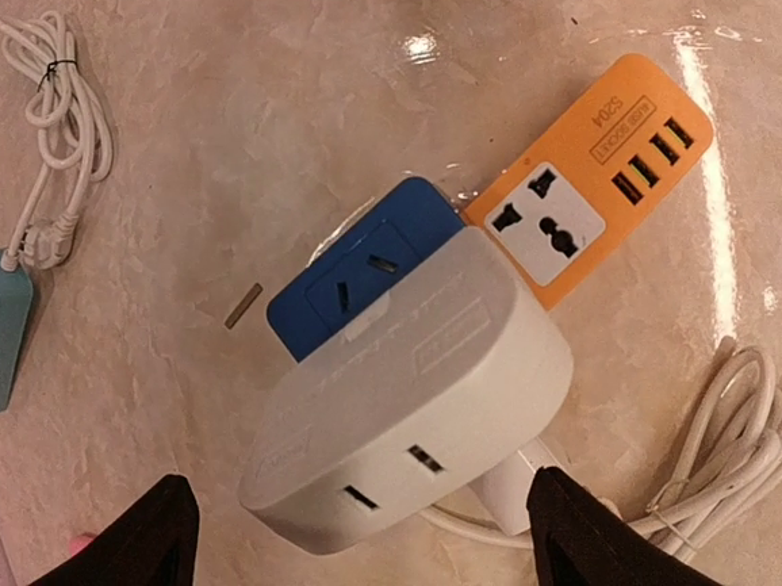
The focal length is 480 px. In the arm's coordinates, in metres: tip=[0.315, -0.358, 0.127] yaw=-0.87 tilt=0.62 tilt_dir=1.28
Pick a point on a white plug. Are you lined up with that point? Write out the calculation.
White plug: pixel (451, 372)
Going straight down, the gripper lands at: (360, 498)
Error right in the image ≈ 0.024 m
Error up in the image ≈ 0.033 m
Image right, in the arm's axes = (cos(yaw), sin(yaw)) = (cos(-0.87), sin(-0.87)) = (0.645, -0.764)
Image up, in the arm's axes = (-sin(yaw), cos(yaw)) = (0.764, 0.645)
Move = error right × image right + error up × image up = 0.024 × (0.645, -0.764) + 0.033 × (0.764, 0.645) = (0.041, 0.003) m
Target = tip + move = (0.315, -0.358) + (0.041, 0.003) = (0.356, -0.355) m
Distance to move = √(0.041² + 0.003²) = 0.041 m
Lined up (within 0.02 m)? 0.041 ≥ 0.02, so no
